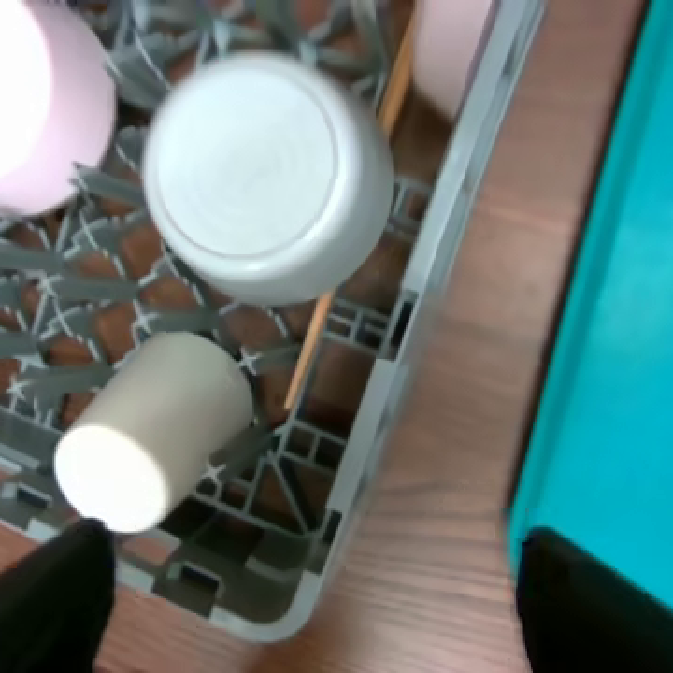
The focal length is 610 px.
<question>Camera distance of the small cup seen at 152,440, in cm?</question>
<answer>I'd say 26.2 centimeters.</answer>
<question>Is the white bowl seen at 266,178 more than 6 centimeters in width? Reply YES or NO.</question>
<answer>YES</answer>
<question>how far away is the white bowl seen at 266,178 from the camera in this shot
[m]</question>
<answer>Maybe 0.255 meters.</answer>
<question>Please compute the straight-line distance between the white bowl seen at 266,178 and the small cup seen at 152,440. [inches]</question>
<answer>The distance is about 4.8 inches.</answer>
